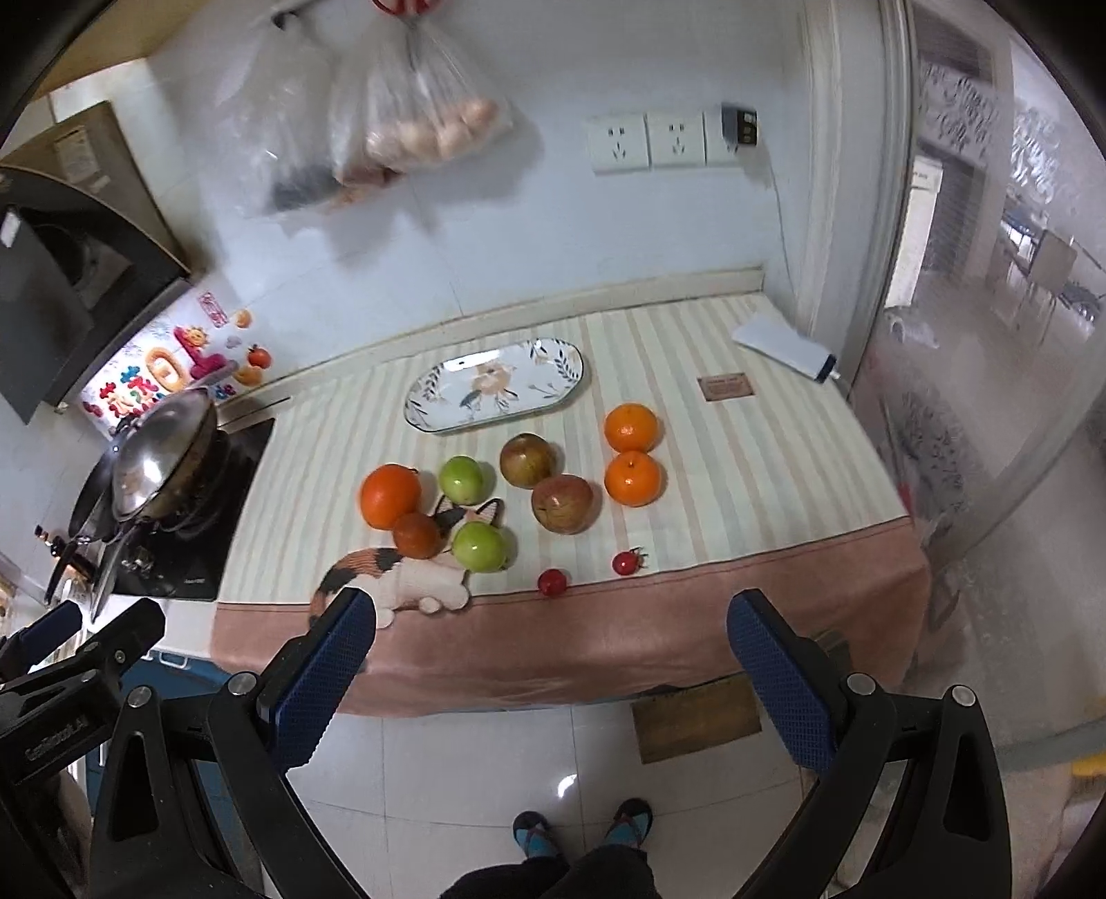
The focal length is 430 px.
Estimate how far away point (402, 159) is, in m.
0.42
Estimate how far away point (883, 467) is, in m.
0.43
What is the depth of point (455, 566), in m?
0.48
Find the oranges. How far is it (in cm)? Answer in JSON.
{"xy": [633, 478], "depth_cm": 45.6}
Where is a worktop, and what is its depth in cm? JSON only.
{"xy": [760, 476], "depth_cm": 46.7}
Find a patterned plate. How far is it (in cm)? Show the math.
Pixel: (442, 377)
Edge pixels: (403, 408), (586, 364)
Span in the image = √((586 - 403)² + (408 - 364)²) = 188 px
Actual span ≈ 28.6 cm
Depth = focal length × actual span / span in the image = 430 × 28.6 / 188 = 65.4 cm
